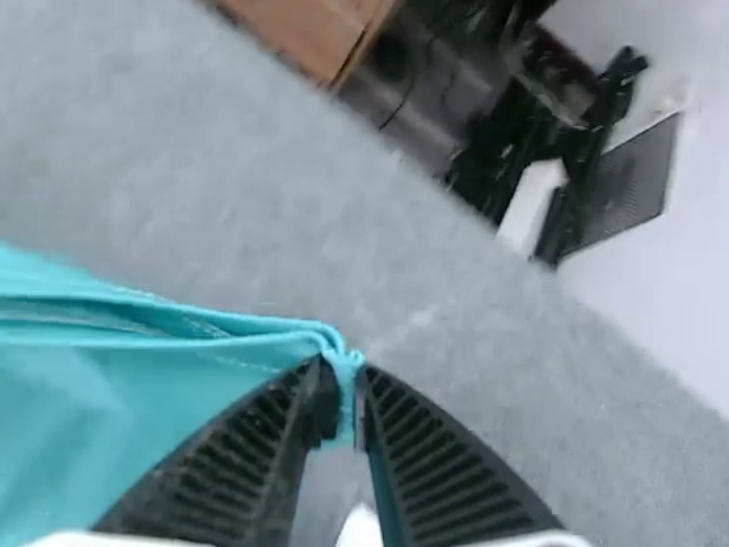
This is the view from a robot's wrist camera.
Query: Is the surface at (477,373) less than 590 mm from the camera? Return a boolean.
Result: true
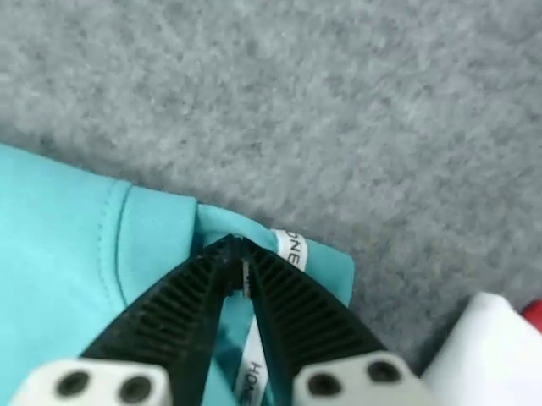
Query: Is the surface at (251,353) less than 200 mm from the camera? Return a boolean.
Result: true
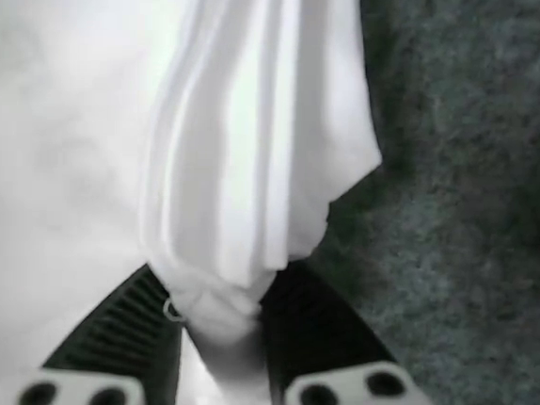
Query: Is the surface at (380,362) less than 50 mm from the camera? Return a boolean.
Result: false
